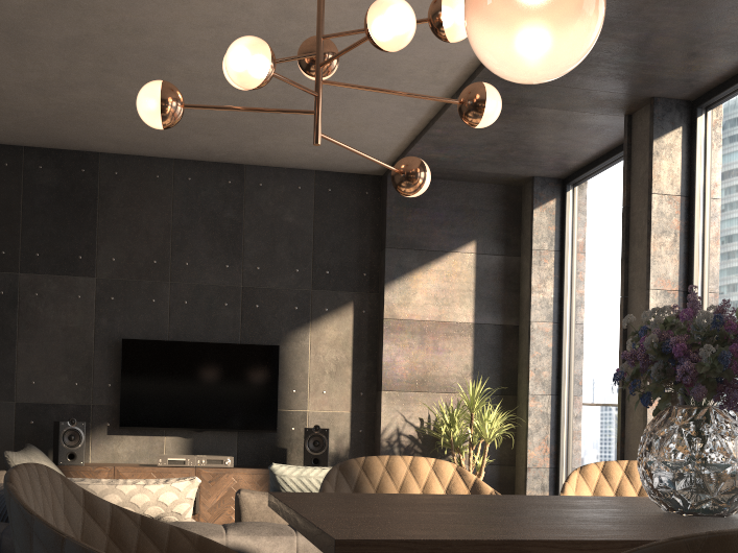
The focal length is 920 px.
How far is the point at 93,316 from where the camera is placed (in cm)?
740

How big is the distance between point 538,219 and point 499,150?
0.88 metres

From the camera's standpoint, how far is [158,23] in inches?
206

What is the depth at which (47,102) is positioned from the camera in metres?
6.50

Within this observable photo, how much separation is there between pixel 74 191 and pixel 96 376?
1.49 meters

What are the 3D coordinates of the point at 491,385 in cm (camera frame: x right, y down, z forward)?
(104, 93, 783)

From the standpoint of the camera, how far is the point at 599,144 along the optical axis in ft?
22.8

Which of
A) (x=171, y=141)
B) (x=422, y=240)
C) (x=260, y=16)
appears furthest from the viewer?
(x=422, y=240)

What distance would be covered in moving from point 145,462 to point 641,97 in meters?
4.56

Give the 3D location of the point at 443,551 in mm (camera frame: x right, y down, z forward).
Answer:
(95, 347, 1136)

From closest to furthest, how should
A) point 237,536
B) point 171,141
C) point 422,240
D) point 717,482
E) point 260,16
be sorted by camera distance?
1. point 717,482
2. point 237,536
3. point 260,16
4. point 171,141
5. point 422,240

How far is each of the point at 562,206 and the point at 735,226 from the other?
242 cm

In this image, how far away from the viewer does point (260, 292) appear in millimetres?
7723

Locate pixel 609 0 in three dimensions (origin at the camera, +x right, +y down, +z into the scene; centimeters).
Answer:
(116, -132, 473)

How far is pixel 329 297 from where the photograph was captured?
309 inches

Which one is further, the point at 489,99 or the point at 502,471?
the point at 502,471

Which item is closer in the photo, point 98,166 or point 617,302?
point 617,302

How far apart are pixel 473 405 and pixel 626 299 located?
61.1 inches

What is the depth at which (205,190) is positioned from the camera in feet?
25.4

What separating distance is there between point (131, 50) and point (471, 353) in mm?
3733

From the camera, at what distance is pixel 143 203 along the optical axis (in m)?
7.63

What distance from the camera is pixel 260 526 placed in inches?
108

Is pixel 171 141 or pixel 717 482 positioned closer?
pixel 717 482
